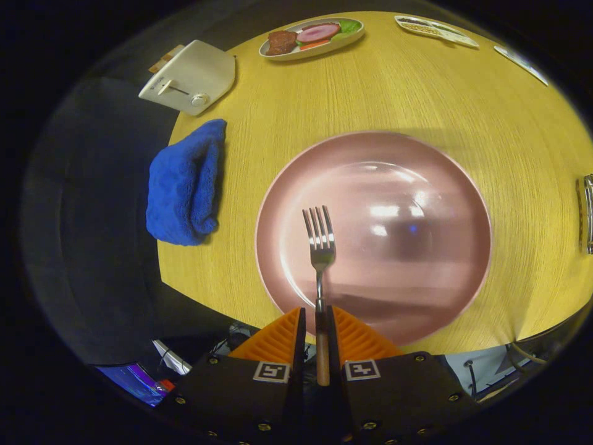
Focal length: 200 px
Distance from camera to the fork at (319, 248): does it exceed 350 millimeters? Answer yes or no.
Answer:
No
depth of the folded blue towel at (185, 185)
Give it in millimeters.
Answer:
It's 204 millimeters away.
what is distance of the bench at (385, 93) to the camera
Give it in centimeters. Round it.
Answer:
15 centimeters or so.
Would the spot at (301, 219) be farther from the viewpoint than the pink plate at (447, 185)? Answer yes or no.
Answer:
Yes
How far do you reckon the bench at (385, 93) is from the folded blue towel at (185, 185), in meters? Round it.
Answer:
approx 0.25 meters
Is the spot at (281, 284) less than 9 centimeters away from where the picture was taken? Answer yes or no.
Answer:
No
